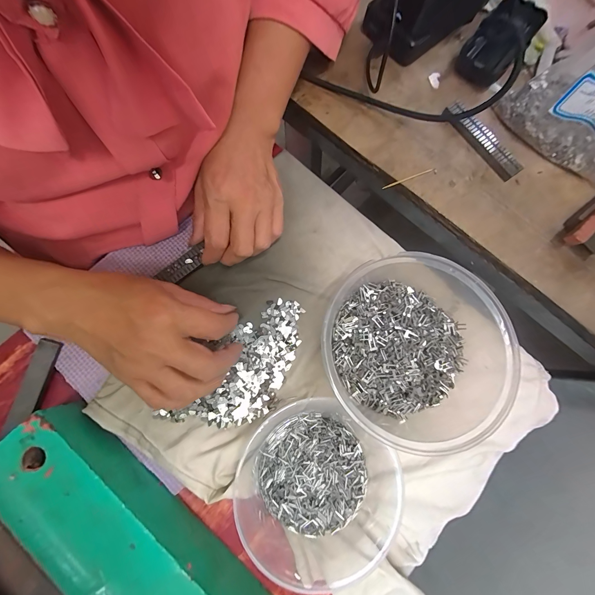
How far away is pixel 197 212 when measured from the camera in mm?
256

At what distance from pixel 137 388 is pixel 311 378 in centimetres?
13.9

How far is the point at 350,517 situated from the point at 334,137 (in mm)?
351

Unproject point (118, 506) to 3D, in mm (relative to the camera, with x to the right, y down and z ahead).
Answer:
(-120, 141, 189)

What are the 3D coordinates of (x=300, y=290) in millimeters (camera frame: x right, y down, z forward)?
(3, -7, 274)

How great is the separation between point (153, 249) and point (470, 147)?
13.41 inches

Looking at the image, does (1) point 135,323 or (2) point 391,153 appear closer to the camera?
(1) point 135,323

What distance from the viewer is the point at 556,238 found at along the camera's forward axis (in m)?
0.276

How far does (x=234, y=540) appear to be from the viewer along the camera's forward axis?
9.32 inches

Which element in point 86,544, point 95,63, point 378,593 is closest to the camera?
point 95,63

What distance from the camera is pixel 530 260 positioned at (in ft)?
0.884

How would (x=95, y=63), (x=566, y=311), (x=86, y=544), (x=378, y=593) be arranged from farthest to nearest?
1. (x=566, y=311)
2. (x=378, y=593)
3. (x=86, y=544)
4. (x=95, y=63)

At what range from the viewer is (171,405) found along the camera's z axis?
202 millimetres

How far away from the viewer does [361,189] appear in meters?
0.359

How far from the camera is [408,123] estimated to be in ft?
0.946

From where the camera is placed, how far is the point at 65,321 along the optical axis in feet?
0.639

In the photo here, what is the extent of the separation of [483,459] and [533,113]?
33.8 centimetres

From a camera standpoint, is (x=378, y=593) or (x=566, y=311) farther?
(x=566, y=311)

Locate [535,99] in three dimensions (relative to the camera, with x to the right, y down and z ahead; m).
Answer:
(0.235, -0.196, 0.277)

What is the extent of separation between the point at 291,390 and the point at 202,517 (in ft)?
0.418

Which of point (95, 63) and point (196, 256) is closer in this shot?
point (95, 63)

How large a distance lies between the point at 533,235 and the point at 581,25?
0.728ft

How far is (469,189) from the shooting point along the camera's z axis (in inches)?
11.08
